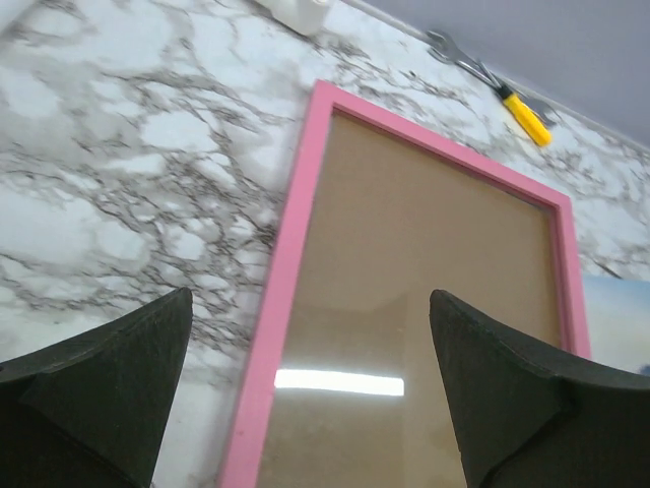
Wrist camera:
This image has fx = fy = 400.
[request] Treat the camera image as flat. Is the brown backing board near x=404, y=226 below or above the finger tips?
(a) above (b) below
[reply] a
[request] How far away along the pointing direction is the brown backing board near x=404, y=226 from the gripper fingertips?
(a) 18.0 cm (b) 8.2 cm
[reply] a
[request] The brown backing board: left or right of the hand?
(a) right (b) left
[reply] a
